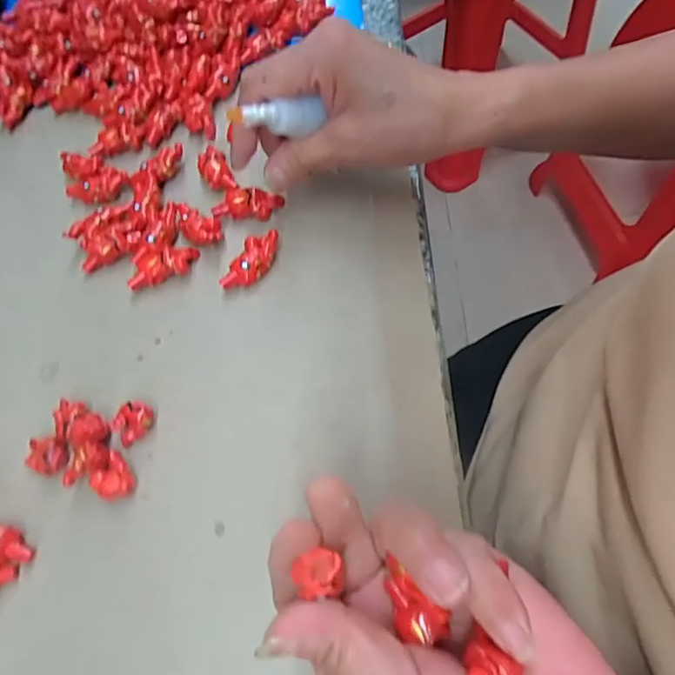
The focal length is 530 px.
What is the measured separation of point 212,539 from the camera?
25.3 cm

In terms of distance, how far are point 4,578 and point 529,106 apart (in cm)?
34.9

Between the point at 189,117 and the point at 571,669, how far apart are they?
1.170 ft

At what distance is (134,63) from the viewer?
0.372 m

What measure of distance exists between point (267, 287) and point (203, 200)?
80 mm

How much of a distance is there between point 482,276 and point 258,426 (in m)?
0.883

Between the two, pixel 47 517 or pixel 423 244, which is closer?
pixel 47 517

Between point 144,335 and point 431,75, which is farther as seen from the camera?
point 144,335

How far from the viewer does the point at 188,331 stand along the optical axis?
0.967 ft

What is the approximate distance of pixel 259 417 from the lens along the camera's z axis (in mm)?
274

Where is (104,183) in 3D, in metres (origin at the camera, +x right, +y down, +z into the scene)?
(-0.147, -0.097, 0.332)

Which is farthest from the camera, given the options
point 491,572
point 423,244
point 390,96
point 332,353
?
point 423,244

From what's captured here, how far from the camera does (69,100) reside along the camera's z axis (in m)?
0.369

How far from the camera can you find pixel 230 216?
1.048 ft

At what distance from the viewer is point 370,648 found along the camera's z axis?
0.167 metres

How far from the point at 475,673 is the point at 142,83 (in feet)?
1.283

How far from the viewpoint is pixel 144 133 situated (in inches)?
13.82

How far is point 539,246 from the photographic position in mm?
1033

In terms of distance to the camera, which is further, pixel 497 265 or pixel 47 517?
pixel 497 265

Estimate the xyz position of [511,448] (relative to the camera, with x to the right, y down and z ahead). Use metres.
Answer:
(0.102, 0.065, 0.308)

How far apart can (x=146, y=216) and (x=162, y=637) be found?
0.749ft

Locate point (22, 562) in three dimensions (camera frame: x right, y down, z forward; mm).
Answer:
(-152, 108, 253)

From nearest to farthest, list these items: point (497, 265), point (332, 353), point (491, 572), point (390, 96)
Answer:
point (491, 572), point (390, 96), point (332, 353), point (497, 265)
